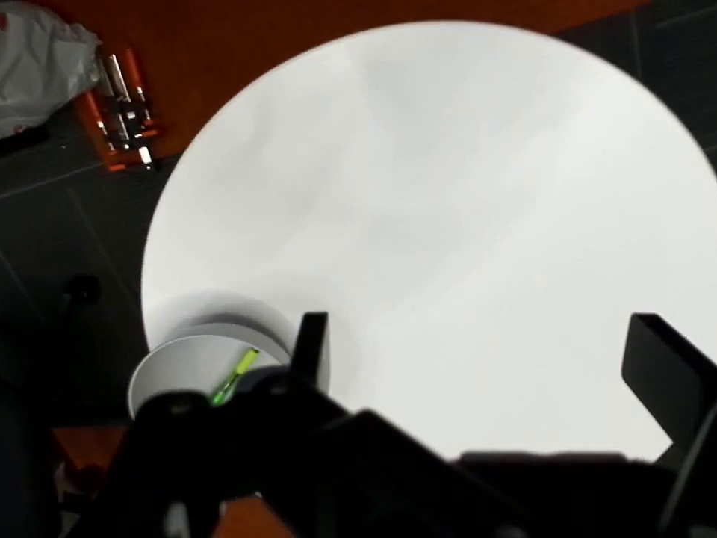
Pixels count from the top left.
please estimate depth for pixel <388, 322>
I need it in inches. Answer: 22 inches
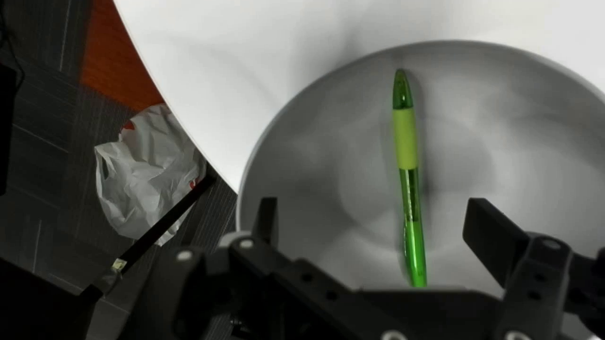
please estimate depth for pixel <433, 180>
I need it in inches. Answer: 8 inches
